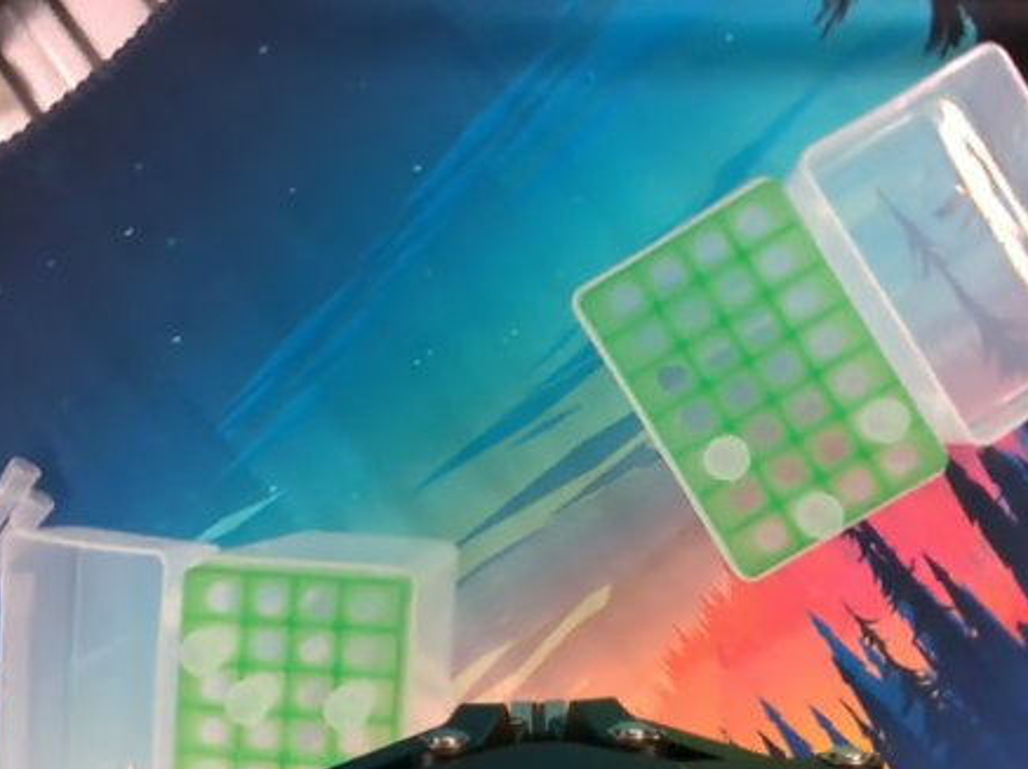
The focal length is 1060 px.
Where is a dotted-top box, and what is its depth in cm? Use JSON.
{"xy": [793, 438], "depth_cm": 38.1}
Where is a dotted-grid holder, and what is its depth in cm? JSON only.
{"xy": [292, 633], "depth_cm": 39.6}
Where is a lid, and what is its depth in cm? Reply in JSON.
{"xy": [1008, 304], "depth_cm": 50.3}
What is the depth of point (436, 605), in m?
0.527
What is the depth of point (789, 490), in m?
0.382
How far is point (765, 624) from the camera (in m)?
0.516
